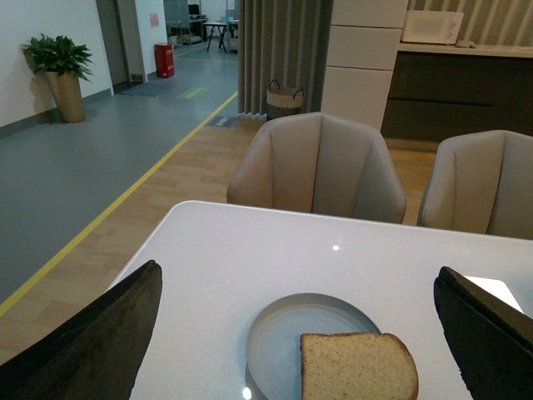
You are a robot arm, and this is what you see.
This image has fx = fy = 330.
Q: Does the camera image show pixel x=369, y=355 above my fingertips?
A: no
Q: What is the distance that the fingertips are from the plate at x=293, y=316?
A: 17.7 in
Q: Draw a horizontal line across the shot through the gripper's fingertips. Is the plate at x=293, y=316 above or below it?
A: below
